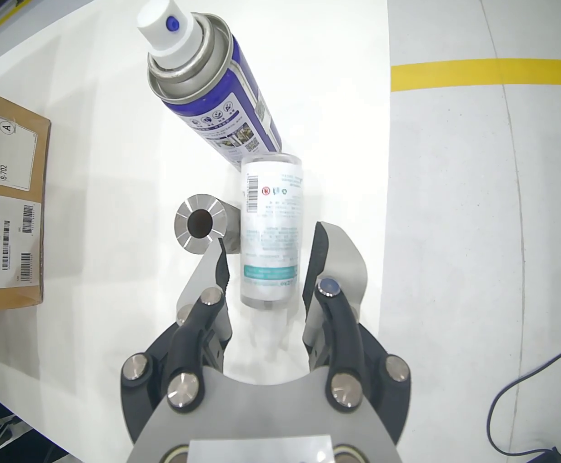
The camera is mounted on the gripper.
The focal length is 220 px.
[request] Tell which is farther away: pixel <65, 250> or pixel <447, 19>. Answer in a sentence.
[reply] Between pixel <447, 19> and pixel <65, 250>, the one that lies farther from the camera is pixel <447, 19>.
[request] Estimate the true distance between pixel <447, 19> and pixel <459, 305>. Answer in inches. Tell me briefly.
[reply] Straight-line distance, pixel <447, 19> to pixel <459, 305>: 39.4 inches.
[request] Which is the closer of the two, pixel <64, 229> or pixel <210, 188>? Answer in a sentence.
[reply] Of pixel <64, 229> and pixel <210, 188>, the camera is closer to pixel <210, 188>.
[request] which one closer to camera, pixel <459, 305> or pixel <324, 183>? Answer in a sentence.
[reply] Depth-wise, of pixel <459, 305> and pixel <324, 183>, the nearer is pixel <324, 183>.
